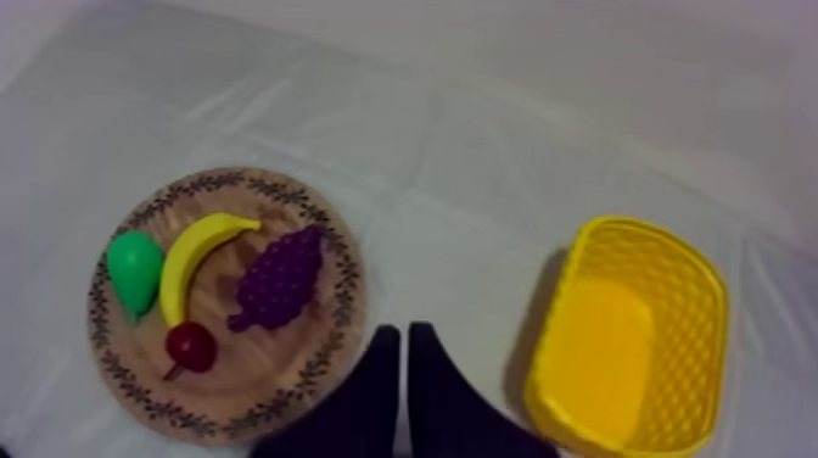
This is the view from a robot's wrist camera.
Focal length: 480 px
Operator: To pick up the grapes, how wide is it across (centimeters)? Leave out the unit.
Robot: 6.6
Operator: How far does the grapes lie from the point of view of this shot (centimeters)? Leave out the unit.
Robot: 41.0
